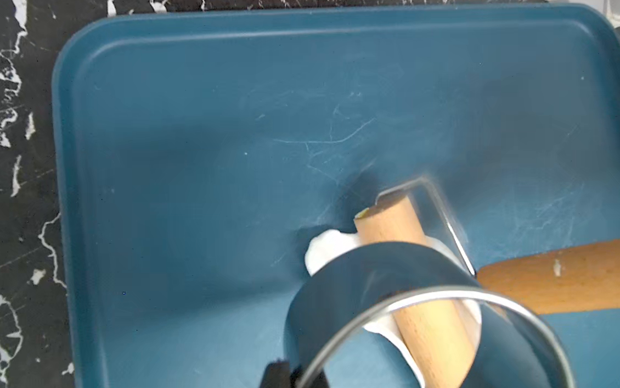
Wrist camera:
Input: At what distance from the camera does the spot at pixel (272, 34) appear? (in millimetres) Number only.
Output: 214
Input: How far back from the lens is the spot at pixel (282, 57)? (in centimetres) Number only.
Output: 21.4
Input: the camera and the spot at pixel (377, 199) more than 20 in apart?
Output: no
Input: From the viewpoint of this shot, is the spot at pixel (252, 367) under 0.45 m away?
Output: yes
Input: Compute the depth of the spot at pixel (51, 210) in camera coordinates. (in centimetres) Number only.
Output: 17.4
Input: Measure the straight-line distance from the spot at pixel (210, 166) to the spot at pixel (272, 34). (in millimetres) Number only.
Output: 83
